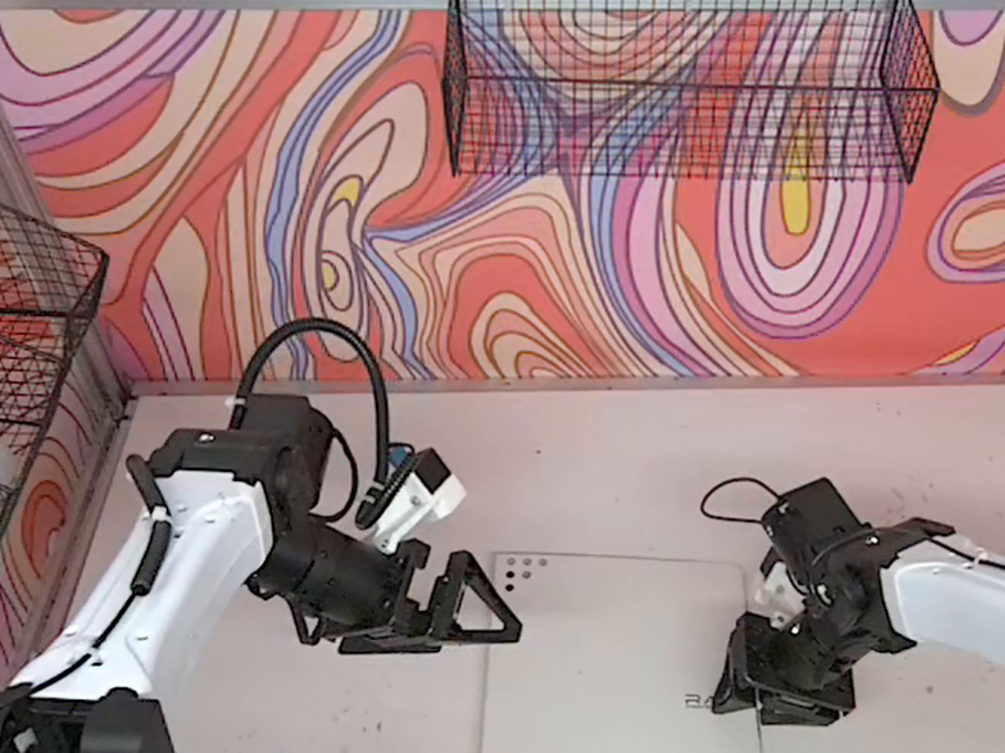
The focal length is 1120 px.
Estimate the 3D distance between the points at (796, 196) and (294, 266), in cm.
51.9
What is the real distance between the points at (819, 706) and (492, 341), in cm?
56.8
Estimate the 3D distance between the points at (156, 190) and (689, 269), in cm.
53.8
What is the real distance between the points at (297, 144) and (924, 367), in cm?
71.3
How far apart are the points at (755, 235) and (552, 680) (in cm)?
50.2
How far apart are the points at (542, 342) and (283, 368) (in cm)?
29.4
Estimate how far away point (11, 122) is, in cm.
102.5
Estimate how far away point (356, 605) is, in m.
0.756
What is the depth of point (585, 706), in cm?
96.9
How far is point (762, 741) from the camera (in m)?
0.956
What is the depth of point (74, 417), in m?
1.210
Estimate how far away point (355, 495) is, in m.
0.784
